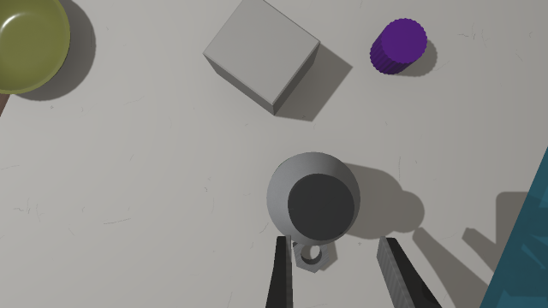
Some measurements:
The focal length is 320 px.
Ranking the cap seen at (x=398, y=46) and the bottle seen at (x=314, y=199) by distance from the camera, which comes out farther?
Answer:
the cap
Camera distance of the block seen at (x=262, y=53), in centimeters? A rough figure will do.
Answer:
21 centimeters
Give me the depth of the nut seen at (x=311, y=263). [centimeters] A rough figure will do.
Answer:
25 centimeters
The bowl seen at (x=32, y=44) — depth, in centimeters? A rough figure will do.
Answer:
26 centimeters
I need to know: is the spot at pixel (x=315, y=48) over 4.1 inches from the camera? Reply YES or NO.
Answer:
YES
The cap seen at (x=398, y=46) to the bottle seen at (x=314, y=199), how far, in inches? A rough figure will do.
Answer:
6 inches
